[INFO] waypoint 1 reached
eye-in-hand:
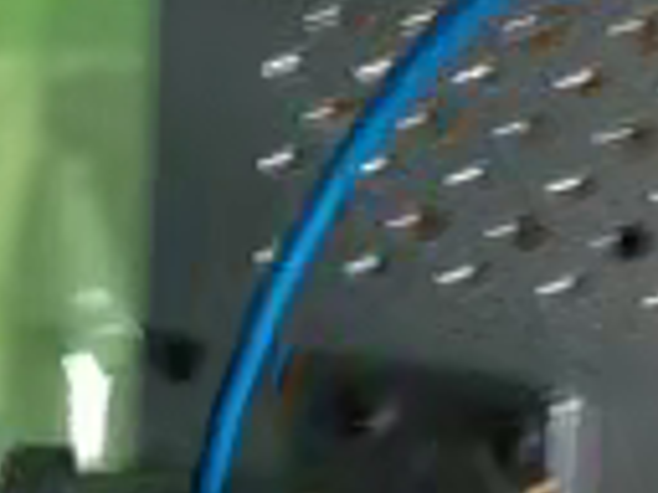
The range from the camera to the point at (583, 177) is 12 inches.
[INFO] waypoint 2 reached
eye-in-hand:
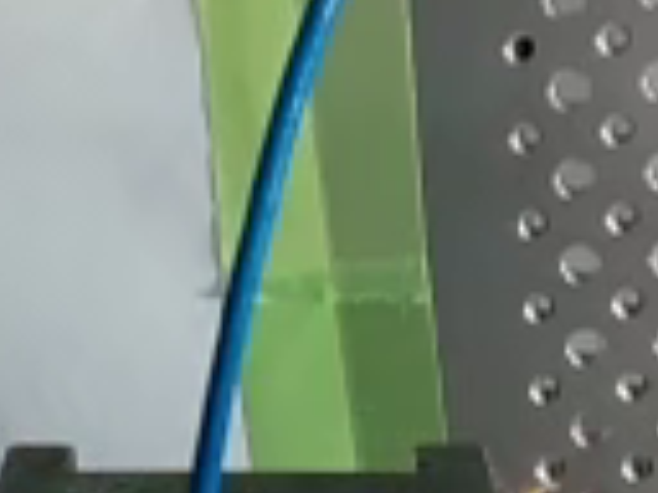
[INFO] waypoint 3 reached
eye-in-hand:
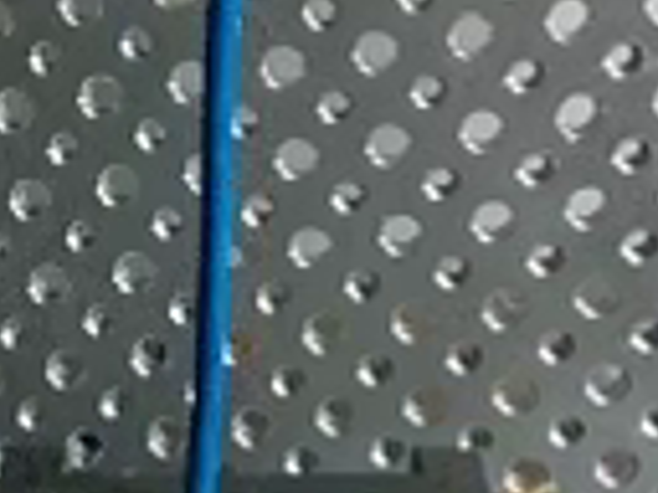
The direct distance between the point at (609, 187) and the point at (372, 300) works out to 2 inches.
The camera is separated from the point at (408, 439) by 14 inches.
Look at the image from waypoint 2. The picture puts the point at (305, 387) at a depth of 15 inches.
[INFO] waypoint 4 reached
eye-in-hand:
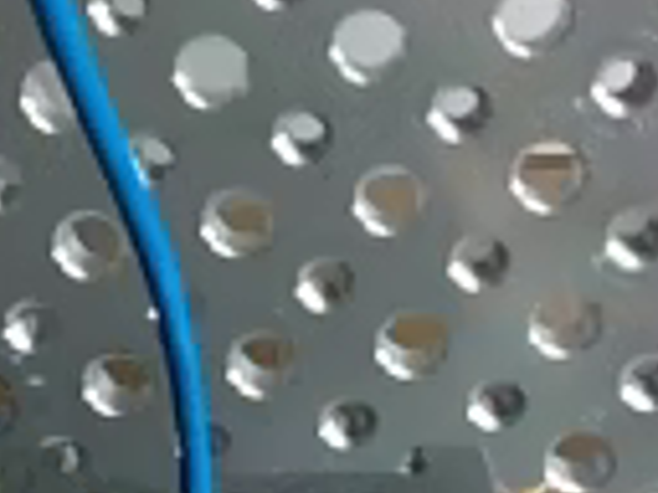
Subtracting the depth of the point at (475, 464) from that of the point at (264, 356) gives 3 inches.
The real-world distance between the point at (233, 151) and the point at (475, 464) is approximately 3 inches.
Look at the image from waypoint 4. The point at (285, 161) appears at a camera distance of 8 inches.
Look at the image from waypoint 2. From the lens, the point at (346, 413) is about 15 inches away.
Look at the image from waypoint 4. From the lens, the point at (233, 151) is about 8 inches away.
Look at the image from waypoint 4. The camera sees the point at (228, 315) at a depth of 8 inches.
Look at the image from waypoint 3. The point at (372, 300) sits 14 inches from the camera.
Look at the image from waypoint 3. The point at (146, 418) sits 14 inches from the camera.
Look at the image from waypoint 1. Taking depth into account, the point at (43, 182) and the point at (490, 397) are 4 inches apart.
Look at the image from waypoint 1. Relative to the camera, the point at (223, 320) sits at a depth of 13 inches.
